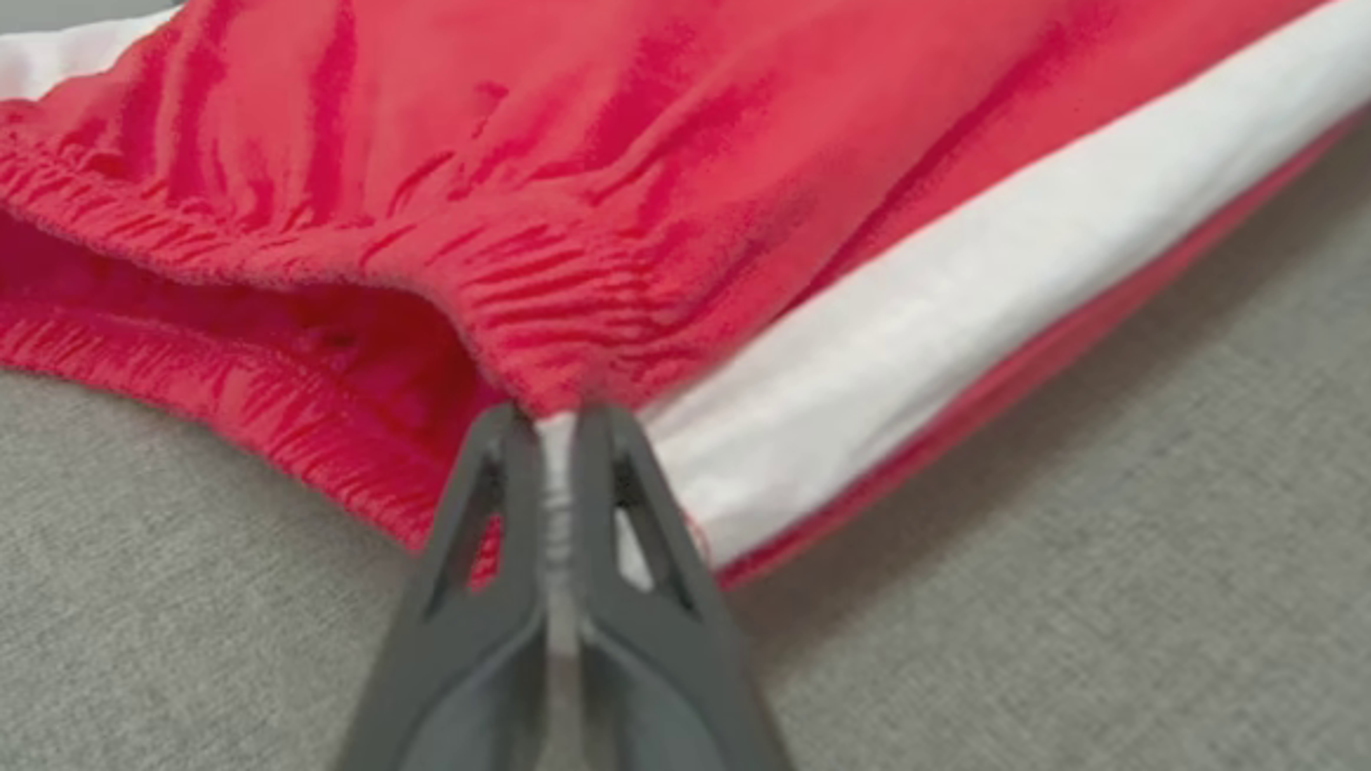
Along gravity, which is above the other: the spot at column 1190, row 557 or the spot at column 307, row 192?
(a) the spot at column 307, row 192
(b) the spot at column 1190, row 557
(a) the spot at column 307, row 192
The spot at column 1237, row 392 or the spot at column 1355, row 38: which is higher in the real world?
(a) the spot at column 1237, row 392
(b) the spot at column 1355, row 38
(b) the spot at column 1355, row 38
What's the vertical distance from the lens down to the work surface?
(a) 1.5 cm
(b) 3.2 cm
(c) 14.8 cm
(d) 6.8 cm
(c) 14.8 cm
